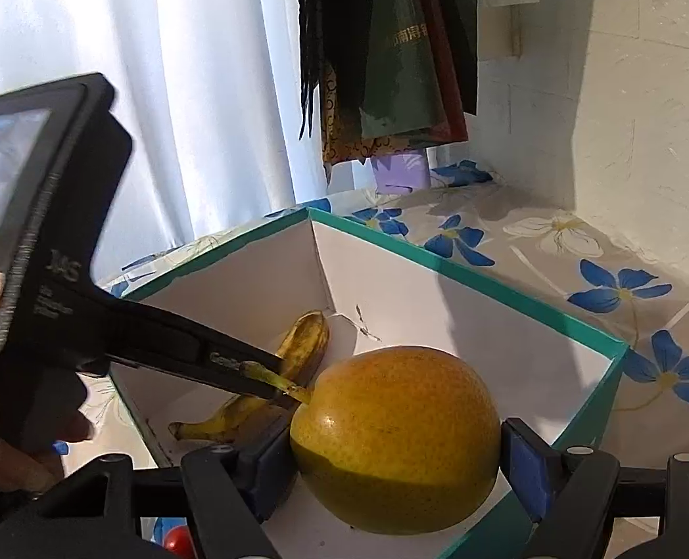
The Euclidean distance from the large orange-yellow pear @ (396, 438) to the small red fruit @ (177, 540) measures 22.8cm.
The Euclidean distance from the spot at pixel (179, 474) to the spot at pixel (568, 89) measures 54.8cm.
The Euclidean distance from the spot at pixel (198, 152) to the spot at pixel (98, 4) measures 25.0cm.
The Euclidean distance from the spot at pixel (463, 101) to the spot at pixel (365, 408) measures 38.3cm.
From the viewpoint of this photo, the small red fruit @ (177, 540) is 25.6cm away.
